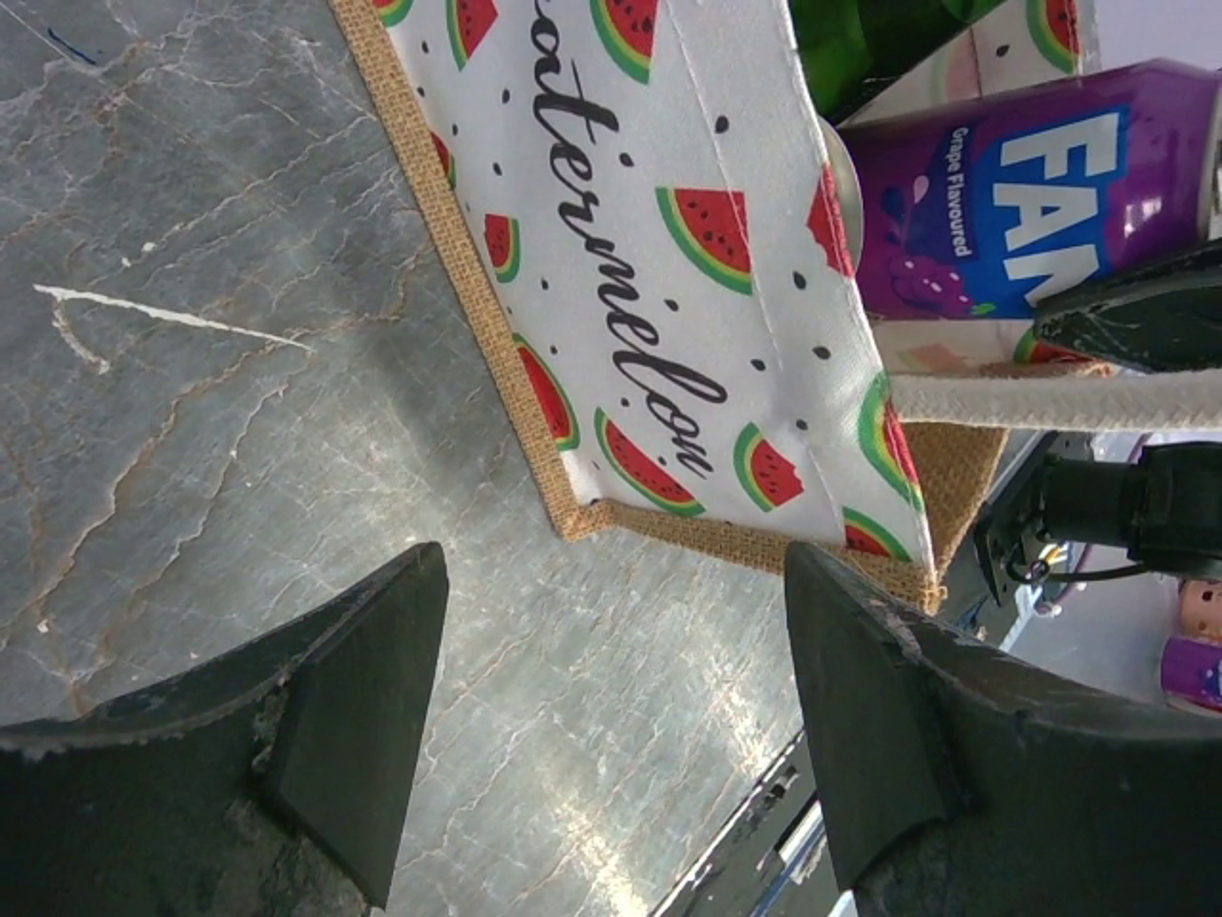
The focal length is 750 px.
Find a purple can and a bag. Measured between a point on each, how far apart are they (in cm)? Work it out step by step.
Purple can: pixel (1007, 199), depth ≈ 19.3 cm
Bag: pixel (621, 176), depth ≈ 18.1 cm
Offset in the image plane ≈ 10.1 cm
Depth offset = 19.3 - 18.1 = 1.2 cm
Distance = √(offset in the image plane² + depth offset²) = √(10.1² + 1.2²) = 10.2 cm
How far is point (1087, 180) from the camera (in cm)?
18.0
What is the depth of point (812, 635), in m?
0.124
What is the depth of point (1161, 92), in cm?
17.2
